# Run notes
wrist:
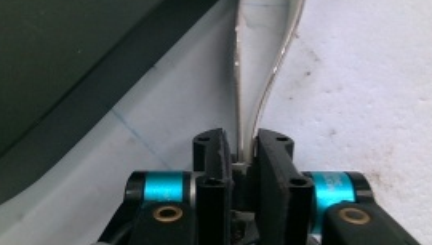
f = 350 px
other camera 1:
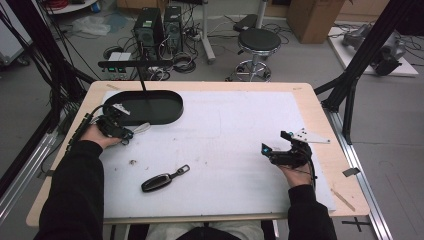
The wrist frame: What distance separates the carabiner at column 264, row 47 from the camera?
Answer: Approx. 0.120 m
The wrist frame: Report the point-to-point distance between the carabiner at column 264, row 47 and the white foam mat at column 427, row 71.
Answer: Approx. 0.056 m
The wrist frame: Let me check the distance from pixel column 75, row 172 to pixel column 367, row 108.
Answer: Approx. 0.097 m
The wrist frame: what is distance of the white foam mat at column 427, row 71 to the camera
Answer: Approx. 0.120 m
